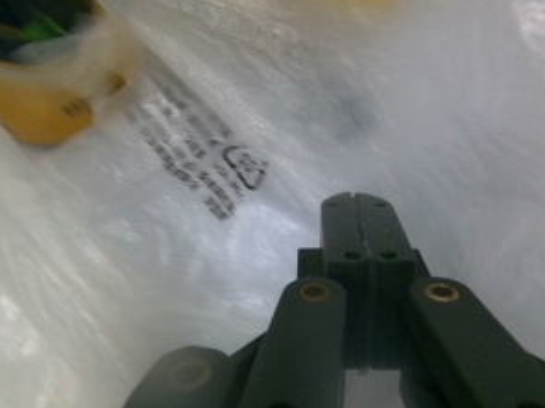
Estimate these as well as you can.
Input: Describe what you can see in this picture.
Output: A dark gripper with its two fingers closed together points into the scene over crinkled, see-through plastic. The plastic has dark printed text and a triangular recycling mark on it. In the top left corner there is something yellow-orange with some green and dark parts, and the view is a little blurry.
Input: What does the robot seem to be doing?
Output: Possibly picking items from plastic packaging.
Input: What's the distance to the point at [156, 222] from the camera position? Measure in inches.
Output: Its depth is about 5.6 inches.
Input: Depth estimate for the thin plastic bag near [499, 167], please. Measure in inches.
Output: Roughly 5.6 inches.
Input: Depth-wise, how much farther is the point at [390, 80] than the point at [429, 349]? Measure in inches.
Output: About 4.1 inches further away.
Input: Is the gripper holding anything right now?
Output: Nothing that can be seen.
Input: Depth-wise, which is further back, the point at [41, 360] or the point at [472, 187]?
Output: The point at [472, 187] is the more distant one.
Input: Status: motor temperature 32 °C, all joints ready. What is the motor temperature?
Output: The motor temperature is 32 °C.
